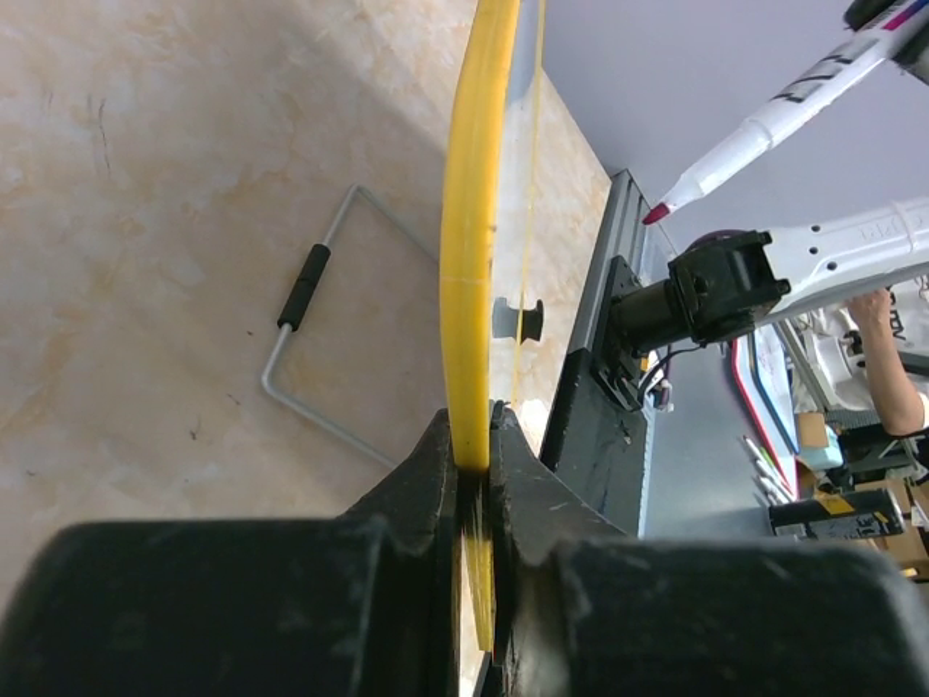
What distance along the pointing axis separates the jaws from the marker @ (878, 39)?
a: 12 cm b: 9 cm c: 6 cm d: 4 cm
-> c
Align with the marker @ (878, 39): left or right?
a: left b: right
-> b
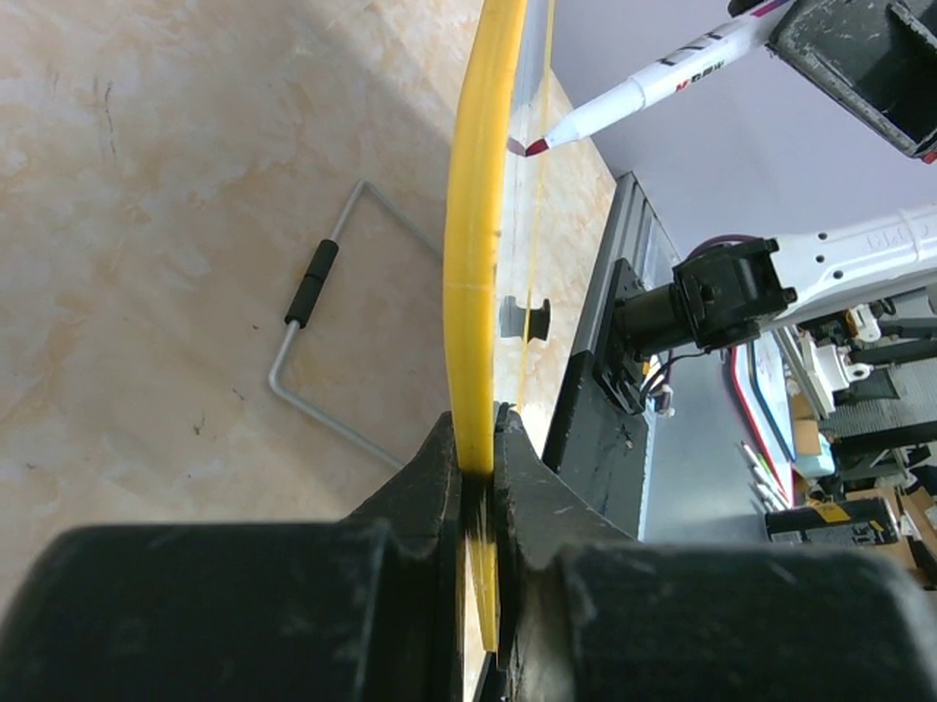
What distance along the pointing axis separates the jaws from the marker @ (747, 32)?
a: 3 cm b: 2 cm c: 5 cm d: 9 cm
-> d
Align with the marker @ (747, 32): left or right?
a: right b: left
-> a
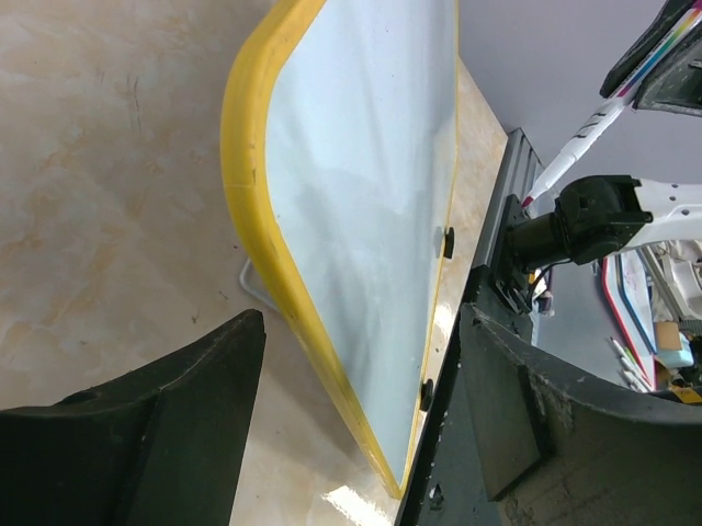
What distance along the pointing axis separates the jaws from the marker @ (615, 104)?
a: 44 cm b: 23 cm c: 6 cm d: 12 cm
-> d
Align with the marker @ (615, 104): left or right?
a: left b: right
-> b
